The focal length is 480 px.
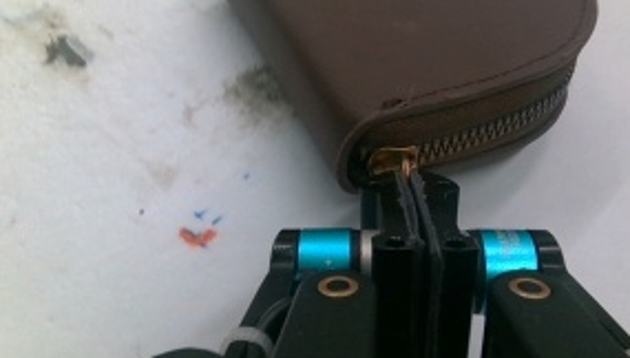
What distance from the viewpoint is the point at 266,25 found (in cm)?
13.3

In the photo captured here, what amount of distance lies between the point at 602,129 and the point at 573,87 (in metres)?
0.018

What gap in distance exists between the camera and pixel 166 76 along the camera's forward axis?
0.508 ft

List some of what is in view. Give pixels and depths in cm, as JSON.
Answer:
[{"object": "gold zipper slider", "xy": [394, 160], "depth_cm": 9.7}, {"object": "pouch", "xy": [414, 43], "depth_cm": 11.8}]

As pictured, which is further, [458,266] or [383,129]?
[383,129]

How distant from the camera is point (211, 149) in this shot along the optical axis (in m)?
0.140

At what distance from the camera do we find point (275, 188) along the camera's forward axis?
133 mm

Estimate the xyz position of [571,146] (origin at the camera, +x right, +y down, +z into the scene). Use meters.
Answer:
(0.078, -0.010, 0.139)

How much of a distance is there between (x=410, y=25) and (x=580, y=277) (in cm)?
7.8

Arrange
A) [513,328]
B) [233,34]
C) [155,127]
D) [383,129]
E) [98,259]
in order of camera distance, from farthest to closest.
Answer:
1. [233,34]
2. [155,127]
3. [98,259]
4. [383,129]
5. [513,328]

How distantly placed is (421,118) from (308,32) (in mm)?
36

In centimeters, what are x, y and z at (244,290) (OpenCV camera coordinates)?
(-1.7, 2.7, 11.8)

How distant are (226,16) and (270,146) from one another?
5.7cm

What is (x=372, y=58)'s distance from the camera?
116 millimetres

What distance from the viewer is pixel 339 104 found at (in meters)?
0.110

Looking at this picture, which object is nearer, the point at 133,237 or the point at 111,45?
the point at 133,237

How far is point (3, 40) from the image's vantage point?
0.163 meters

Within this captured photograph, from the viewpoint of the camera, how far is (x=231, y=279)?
0.392ft
